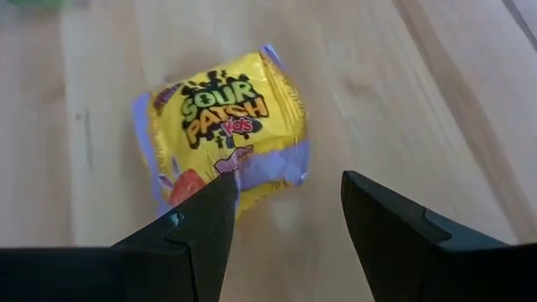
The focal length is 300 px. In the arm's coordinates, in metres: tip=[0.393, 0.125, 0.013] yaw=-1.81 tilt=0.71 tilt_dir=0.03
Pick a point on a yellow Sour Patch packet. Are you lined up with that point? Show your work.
Yellow Sour Patch packet: at (219, 124)
Spot straight below the gripper: (298, 188)
Offset right in the image ≈ -0.030 m
Offset up in the image ≈ 0.026 m
Image right, in the arm's axes = (cos(yaw), sin(yaw)) = (cos(-1.81), sin(-1.81)) = (-0.237, -0.972)
Image up, in the arm's axes = (-sin(yaw), cos(yaw)) = (0.972, -0.237)
Move = offset right × image right + offset up × image up = -0.030 × (-0.237, -0.972) + 0.026 × (0.972, -0.237) = (0.032, 0.023) m
Target = tip + move = (0.393, 0.125) + (0.032, 0.023) = (0.425, 0.148) m
Distance to move = √(0.032² + 0.023²) = 0.039 m
Lined up (within 0.02 m)? 0.039 ≥ 0.02, so no
